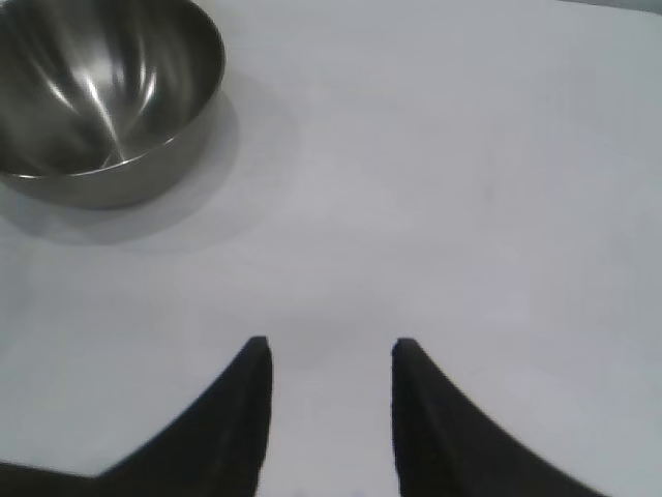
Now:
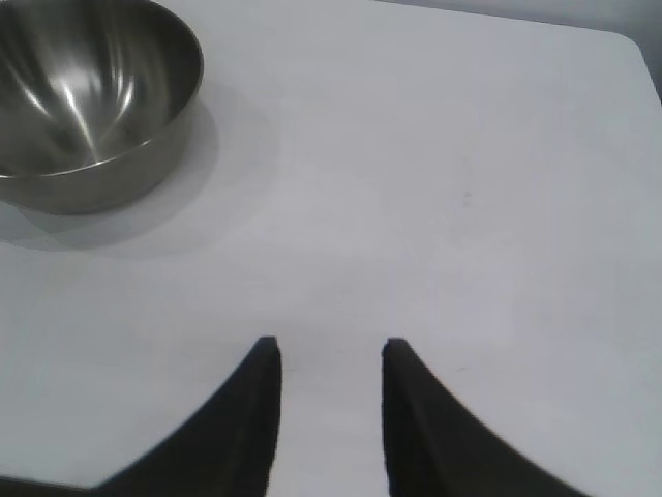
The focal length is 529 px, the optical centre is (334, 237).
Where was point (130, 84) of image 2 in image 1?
[153, 75]
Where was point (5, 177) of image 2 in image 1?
[31, 177]
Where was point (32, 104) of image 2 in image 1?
[55, 96]
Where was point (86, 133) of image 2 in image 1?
[109, 124]
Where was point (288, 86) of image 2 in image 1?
[310, 76]
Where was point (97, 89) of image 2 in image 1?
[120, 81]
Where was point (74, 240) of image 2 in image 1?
[99, 235]
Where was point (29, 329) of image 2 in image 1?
[56, 324]
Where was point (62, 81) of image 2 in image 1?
[85, 73]
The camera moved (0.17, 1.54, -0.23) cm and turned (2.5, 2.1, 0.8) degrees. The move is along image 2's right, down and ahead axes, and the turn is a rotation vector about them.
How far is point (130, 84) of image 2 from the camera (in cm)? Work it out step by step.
Match in image 1: (153, 75)
Lens distortion: small
Without the rotation = (153, 75) rotated by (-2.5, -2.1, -0.8) degrees = (131, 101)
Shift in y = 101 - 84 = 17 px
Pixels from centre = 101 - 237 = -136 px
Depth = (focal length * move down - pixels from centre * move ahead) / shift = (529 * 1.54 - (-136) * (-0.23)) / 17 = (814.66 - 31.28) / 17 = 783.38 / 17 = 46.1 cm
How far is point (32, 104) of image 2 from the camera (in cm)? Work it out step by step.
Match in image 1: (55, 96)
Lens distortion: small
Without the rotation = (55, 96) rotated by (-2.5, -2.1, -0.8) degrees = (31, 122)
Shift in y = 122 - 104 = 18 px
Pixels from centre = 122 - 237 = -115 px
Depth = (focal length * move down - pixels from centre * move ahead) / shift = (529 * 1.54 - (-115) * (-0.23)) / 18 = (814.66 - 26.45) / 18 = 788.21 / 18 = 43.8 cm
